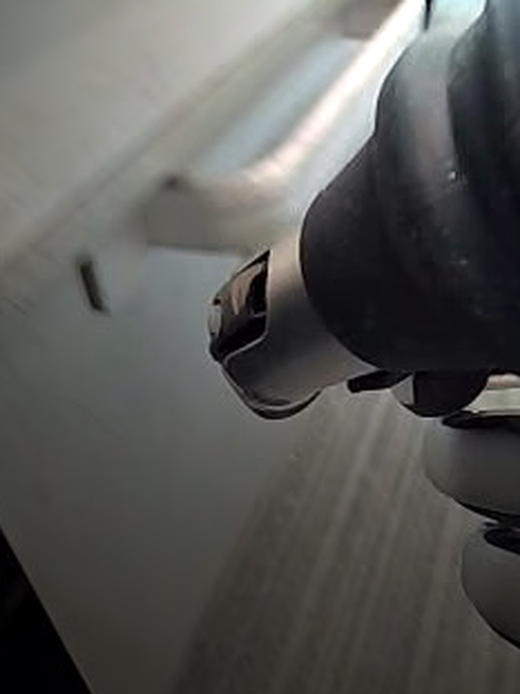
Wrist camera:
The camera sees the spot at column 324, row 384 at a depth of 85 millimeters.
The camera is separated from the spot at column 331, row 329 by 72 millimeters.
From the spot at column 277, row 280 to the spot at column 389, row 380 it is 29 millimeters.
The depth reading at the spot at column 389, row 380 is 95 millimeters.
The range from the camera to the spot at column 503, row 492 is 112 millimeters.
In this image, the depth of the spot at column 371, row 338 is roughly 68 millimeters.
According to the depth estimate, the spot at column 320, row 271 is 68 millimeters from the camera.
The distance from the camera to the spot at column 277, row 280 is 75 millimeters.
